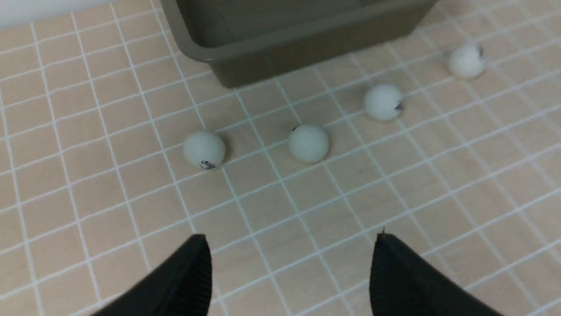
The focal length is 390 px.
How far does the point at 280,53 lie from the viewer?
396mm

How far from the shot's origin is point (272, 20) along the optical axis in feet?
1.591

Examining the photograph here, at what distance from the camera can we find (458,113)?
1.412ft

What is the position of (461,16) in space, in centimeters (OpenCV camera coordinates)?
(22.7, -18.6, 50.4)

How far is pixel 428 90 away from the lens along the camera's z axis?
445 millimetres

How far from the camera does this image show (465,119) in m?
0.426

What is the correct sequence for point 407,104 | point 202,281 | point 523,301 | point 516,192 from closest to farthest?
point 202,281 → point 523,301 → point 516,192 → point 407,104

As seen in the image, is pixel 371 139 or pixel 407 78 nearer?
pixel 371 139

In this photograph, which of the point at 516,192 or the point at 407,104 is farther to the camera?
the point at 407,104

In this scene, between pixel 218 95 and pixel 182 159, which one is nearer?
pixel 182 159

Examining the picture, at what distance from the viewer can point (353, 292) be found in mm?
340

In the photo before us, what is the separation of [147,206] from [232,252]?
0.092m

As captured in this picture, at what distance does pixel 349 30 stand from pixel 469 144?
171 millimetres

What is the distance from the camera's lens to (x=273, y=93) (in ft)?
1.426

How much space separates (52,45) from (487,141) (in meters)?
0.493

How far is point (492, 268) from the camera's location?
1.154 ft

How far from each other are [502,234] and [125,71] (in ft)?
1.379

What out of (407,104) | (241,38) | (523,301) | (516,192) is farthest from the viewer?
(241,38)

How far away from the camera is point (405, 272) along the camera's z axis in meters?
0.092

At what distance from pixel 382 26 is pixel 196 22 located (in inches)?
8.42

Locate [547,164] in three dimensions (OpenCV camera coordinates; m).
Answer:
(0.269, 0.002, 0.403)

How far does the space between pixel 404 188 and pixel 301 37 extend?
17.4 centimetres

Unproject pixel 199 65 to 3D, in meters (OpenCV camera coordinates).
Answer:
(-0.094, -0.111, 0.450)
